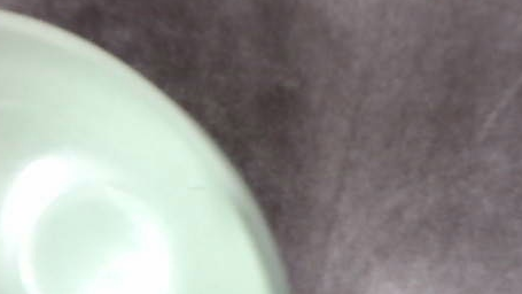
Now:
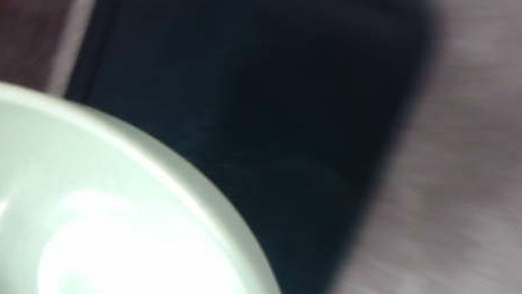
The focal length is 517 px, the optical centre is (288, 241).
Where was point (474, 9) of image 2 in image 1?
out of view
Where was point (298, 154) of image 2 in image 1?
out of view
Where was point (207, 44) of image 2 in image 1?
out of view
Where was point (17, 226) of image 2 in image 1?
out of view
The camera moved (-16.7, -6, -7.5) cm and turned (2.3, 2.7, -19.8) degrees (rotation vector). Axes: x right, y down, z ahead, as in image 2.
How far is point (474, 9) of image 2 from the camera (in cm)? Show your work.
Match in image 1: out of view, so can't triangulate
Depth ≈ 22.6 cm
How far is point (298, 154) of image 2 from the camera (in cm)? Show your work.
Match in image 1: out of view, so can't triangulate
Depth ≈ 24.2 cm
